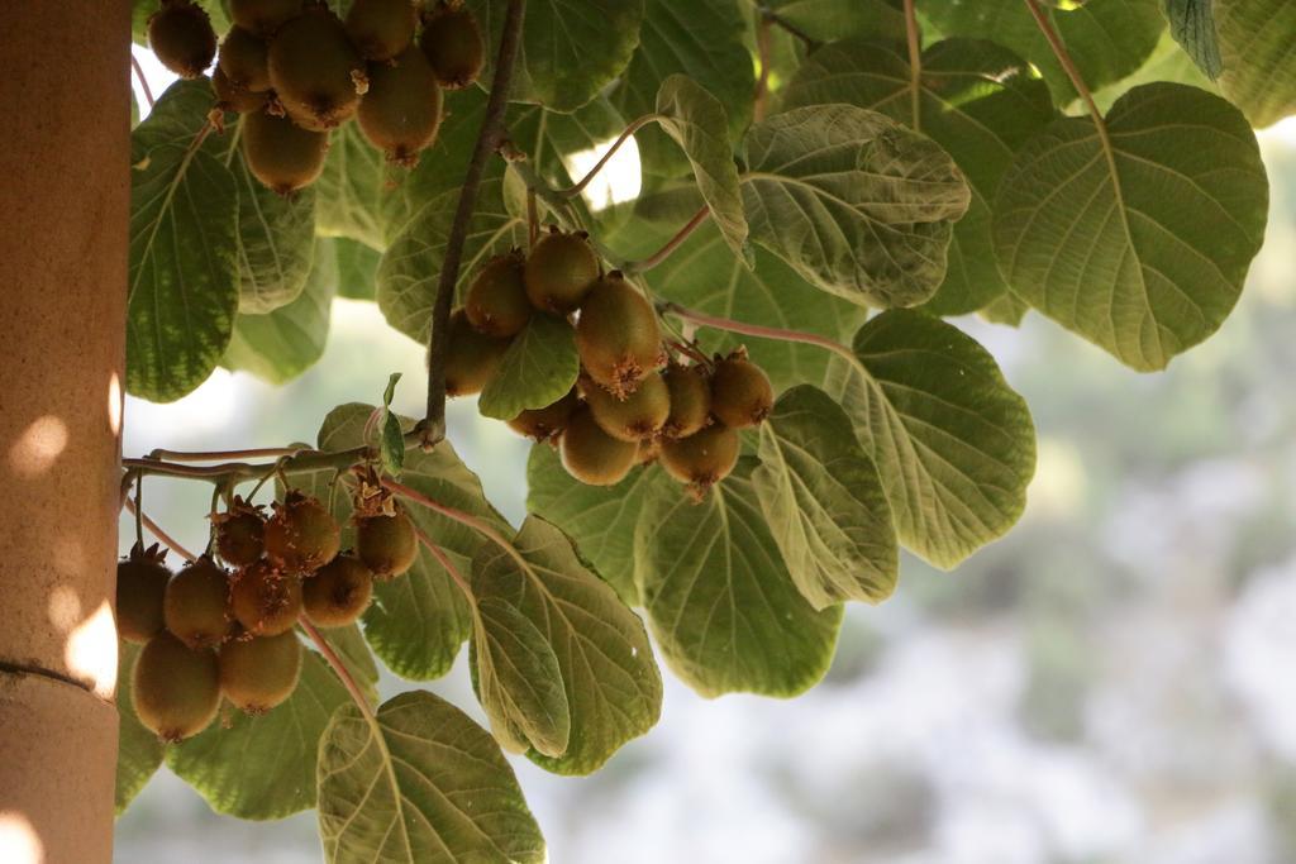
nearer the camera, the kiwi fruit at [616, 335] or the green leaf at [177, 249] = the kiwi fruit
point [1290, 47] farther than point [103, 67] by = 24.9 cm
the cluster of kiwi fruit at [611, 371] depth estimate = 104.9 cm
